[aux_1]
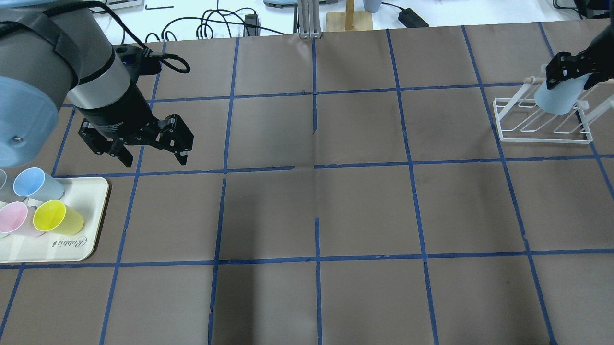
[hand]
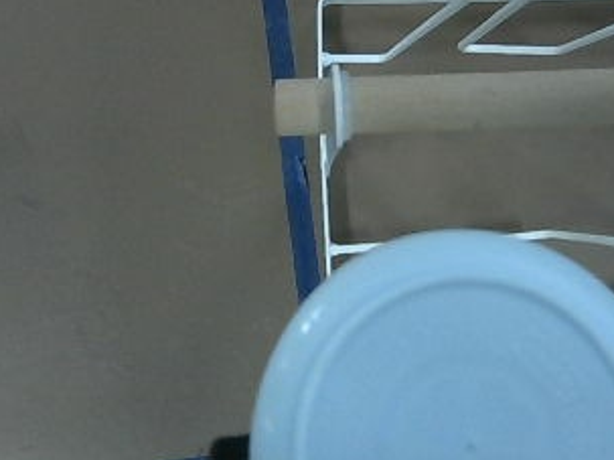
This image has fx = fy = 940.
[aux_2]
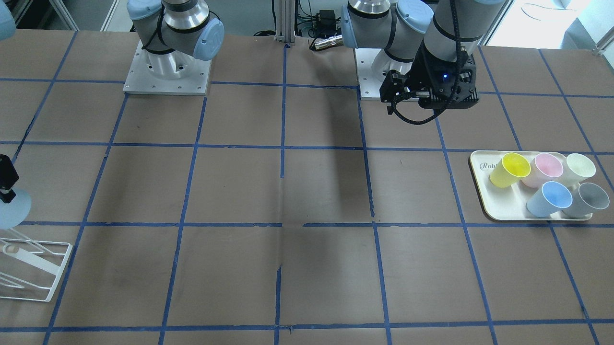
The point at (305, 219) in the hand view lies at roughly 39 centimetres from the camera.
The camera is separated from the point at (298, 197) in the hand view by 39 centimetres.
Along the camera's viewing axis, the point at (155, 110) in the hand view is 39 centimetres out.
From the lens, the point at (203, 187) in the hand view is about 39 centimetres away.
